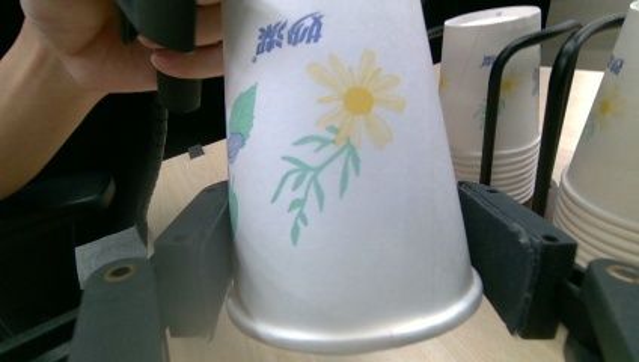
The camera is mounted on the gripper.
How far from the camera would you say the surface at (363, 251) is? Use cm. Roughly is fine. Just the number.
5
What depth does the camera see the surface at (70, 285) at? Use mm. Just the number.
357
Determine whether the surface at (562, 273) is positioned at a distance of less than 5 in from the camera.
Yes.
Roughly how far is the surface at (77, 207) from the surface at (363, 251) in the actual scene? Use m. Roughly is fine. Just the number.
0.35
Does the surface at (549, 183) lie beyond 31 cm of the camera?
No.
